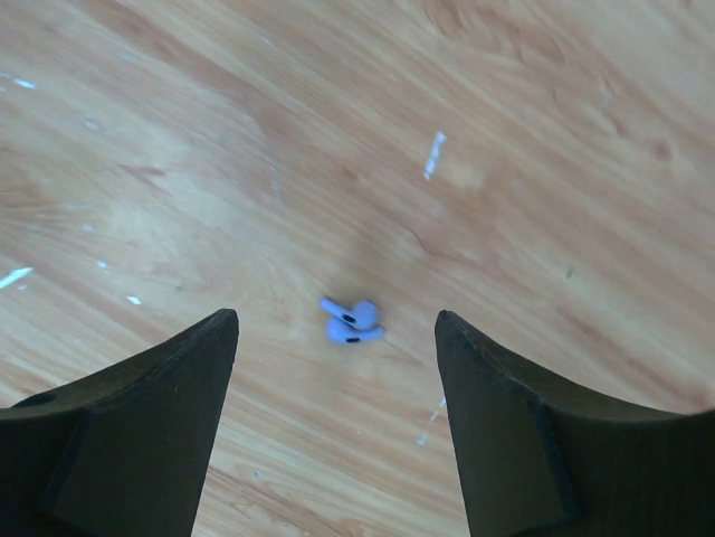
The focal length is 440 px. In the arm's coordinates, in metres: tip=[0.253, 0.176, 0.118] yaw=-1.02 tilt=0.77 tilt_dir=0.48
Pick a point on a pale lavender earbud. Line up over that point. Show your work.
Pale lavender earbud: at (339, 330)
Where the gripper would land: (329, 282)
Gap right in the image ≈ 0.005 m
Gap up in the image ≈ -0.026 m
Image right, in the arm's axes = (cos(yaw), sin(yaw)) = (cos(-1.02), sin(-1.02)) = (0.523, -0.852)
Image up, in the arm's axes = (-sin(yaw), cos(yaw)) = (0.852, 0.523)
Move = gap right × image right + gap up × image up = 0.005 × (0.523, -0.852) + (-0.026) × (0.852, 0.523) = (-0.020, -0.018) m
Goal = tip + move = (0.253, 0.176) + (-0.020, -0.018) = (0.233, 0.158) m
Length of the move = √((-0.020)² + (-0.018)²) = 0.027 m
Already lined up (within 0.02 m)? 0.027 ≥ 0.02, so no
